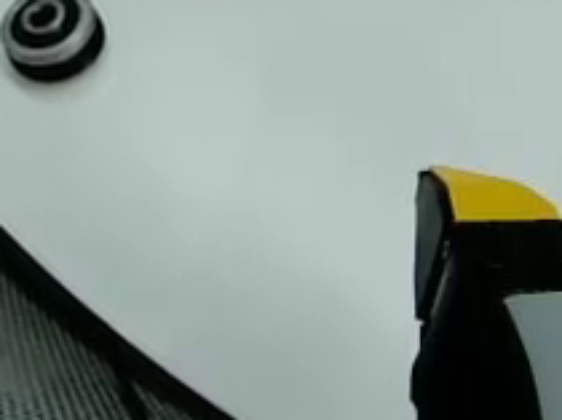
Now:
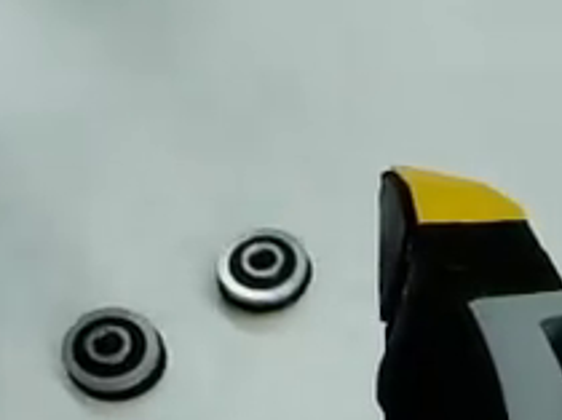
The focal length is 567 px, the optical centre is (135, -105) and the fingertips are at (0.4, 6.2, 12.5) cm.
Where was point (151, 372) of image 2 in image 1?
[88, 39]
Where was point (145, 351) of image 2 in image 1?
[79, 18]
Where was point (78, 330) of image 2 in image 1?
[14, 12]
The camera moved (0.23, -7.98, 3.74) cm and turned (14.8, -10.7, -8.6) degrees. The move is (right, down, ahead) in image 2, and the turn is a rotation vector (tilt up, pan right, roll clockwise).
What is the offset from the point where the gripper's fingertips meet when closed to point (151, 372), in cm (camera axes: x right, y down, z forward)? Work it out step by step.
Same point in image 1: (88, 39)
Lens distortion: too large to triangulate
Depth by eye ≈ 17.0 cm
Right of the camera ≈ 0.7 cm
Down from the camera ≈ 19.4 cm
From the fingertips = (right, down, depth) − fingertips = (0.7, 19.4, 17.0) − (0.4, 6.2, 12.5) = (0.3, 13.2, 4.5) cm
Would closing now pinch that exact spot? no
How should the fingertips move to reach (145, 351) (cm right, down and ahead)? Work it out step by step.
Same point in image 1: (79, 18)
Lens distortion: too large to triangulate
Depth by eye ≈ 17.8 cm
Right of the camera ≈ 0.4 cm
Down from the camera ≈ 18.8 cm
From the fingertips = (right, down, depth) − fingertips = (0.4, 18.8, 17.8) − (0.4, 6.2, 12.5) = (0.0, 12.6, 5.3) cm
Would closing now pinch that exact spot? no
